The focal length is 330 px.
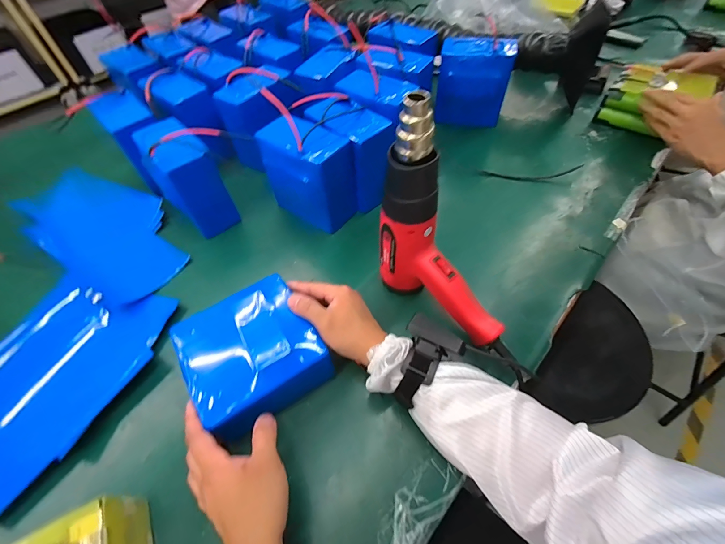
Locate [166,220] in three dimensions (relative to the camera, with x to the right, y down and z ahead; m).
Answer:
(-0.357, -0.093, 0.592)

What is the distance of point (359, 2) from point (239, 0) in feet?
2.114

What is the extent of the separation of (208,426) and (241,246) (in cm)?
32.9

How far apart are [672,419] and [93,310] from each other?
4.816ft

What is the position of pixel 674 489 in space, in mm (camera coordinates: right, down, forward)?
(210, 146, 220)

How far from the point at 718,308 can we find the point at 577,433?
25.74 inches

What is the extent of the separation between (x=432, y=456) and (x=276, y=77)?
650mm

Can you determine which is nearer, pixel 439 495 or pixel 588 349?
pixel 439 495

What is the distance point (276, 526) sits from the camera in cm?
27.8

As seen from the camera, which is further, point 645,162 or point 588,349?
point 645,162

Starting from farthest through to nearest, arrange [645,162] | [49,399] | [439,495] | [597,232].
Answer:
[645,162], [597,232], [49,399], [439,495]

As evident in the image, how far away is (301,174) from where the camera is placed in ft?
1.599

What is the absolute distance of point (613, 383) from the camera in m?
0.526

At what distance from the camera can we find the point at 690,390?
962 mm

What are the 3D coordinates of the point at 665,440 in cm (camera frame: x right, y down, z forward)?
(92.6, 51.6, 100.2)

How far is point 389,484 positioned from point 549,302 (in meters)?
0.322

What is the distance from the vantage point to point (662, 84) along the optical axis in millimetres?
649

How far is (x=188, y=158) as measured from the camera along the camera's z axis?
0.479m

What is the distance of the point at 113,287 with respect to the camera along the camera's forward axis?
1.662 feet

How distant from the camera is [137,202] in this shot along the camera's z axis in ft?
1.901

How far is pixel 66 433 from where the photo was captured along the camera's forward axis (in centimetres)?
38.1

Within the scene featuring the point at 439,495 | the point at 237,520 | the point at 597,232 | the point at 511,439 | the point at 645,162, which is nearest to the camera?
the point at 237,520

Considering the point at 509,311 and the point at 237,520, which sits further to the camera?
the point at 509,311
